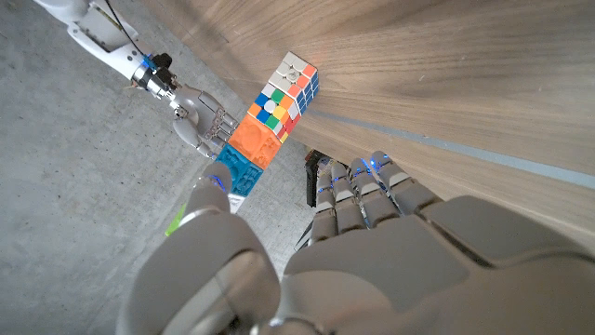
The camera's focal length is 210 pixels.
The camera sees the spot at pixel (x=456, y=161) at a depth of 347 mm.
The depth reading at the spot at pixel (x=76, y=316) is 1329 mm.
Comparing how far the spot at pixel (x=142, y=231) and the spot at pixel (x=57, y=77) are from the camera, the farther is the spot at pixel (x=142, y=231).
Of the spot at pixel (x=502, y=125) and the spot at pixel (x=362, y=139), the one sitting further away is the spot at pixel (x=362, y=139).
